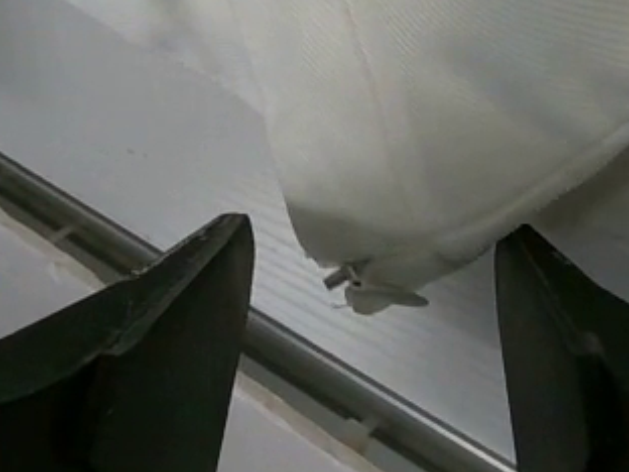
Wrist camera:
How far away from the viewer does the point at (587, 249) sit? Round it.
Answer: Approximately 0.15 m.
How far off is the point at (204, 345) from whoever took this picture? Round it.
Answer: It's about 0.13 m away.
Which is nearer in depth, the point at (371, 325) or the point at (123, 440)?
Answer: Going with the point at (123, 440).
